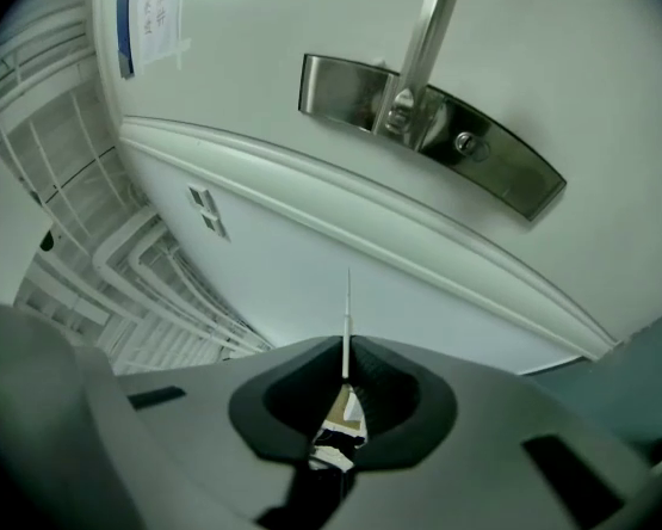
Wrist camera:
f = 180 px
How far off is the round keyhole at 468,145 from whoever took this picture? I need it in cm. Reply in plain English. The camera is 12.6 centimetres from the round keyhole at 468,145.
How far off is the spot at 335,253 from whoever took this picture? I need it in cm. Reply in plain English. The camera is 38.4 centimetres from the spot at 335,253.
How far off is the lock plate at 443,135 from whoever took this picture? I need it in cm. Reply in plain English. The camera is 13.2 centimetres from the lock plate at 443,135.
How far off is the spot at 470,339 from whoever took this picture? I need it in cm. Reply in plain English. The camera is 41.6 centimetres from the spot at 470,339.
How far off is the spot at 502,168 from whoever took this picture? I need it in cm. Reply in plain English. The camera is 12.4 centimetres from the spot at 502,168.
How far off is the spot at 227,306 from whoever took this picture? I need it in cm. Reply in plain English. The camera is 250.1 centimetres from the spot at 227,306.
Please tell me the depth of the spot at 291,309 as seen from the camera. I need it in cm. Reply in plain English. Its depth is about 94.8 centimetres.
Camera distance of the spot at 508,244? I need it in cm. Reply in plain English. About 18.7 centimetres from the camera.
